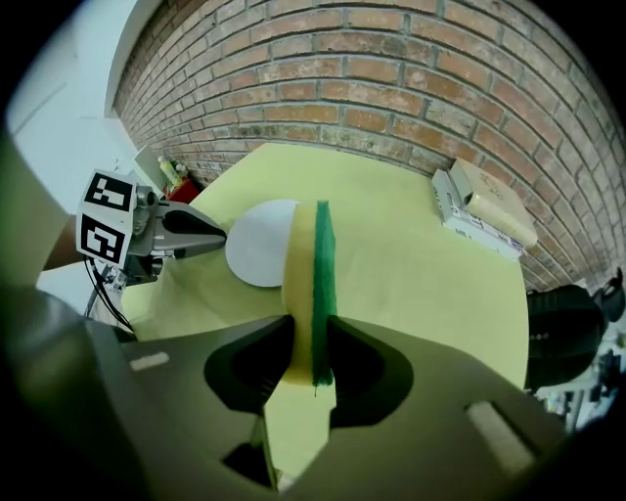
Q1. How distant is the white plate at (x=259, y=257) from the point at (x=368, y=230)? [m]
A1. 0.172

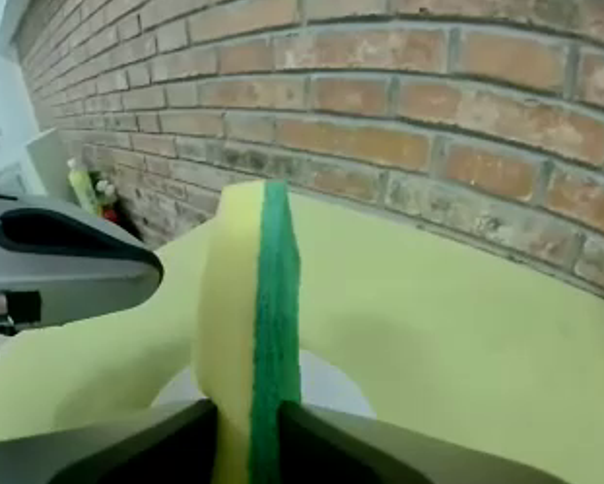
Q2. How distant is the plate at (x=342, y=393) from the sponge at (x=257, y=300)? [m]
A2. 0.120

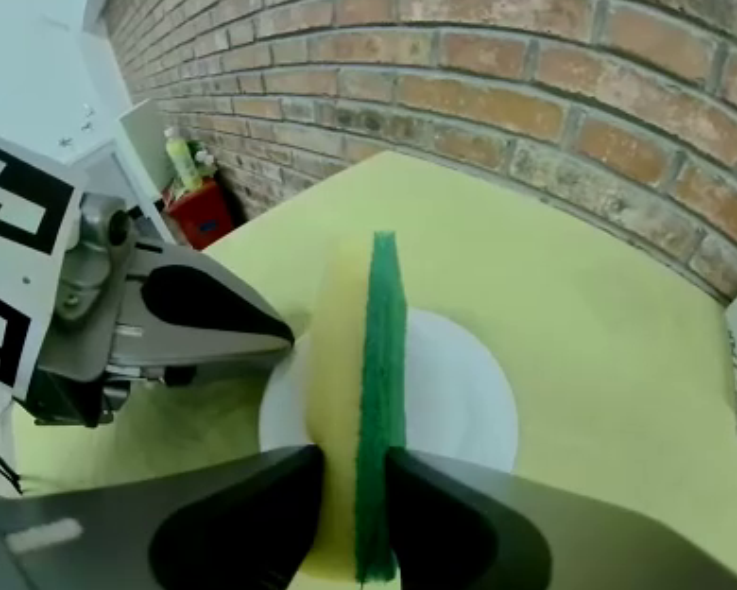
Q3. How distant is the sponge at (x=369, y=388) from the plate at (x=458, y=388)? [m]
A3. 0.092

